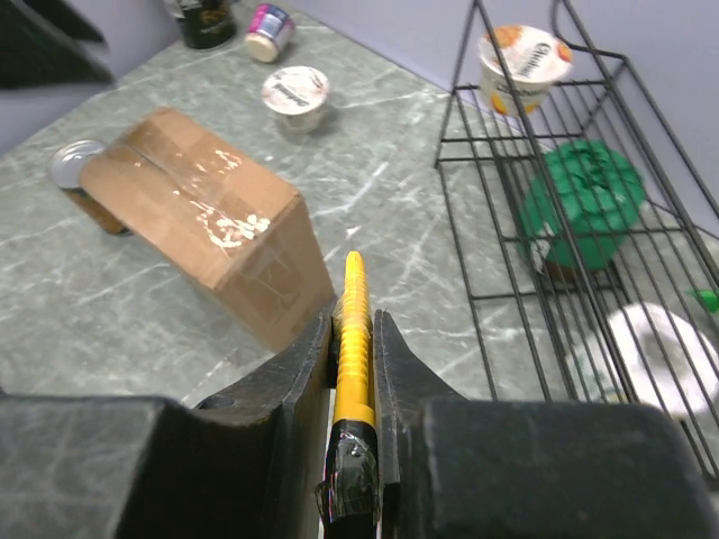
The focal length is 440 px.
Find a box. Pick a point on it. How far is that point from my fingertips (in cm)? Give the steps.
Where the fingertips would meet: pixel (351, 321), depth ≈ 14.9 cm
Box: pixel (230, 224), depth ≈ 33.1 cm
Forward = object depth - fingertip depth = 33.1 - 14.9 = 18.2 cm
Right of the fingertips ≈ -9.7 cm
Down from the fingertips ≈ -5.1 cm
Distance = √(forward² + right² + down²) = √(18.2² + (-9.7)² + (-5.1)²) = 21.2 cm
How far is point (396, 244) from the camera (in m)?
0.572
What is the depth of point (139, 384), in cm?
49.9
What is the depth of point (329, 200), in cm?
60.6
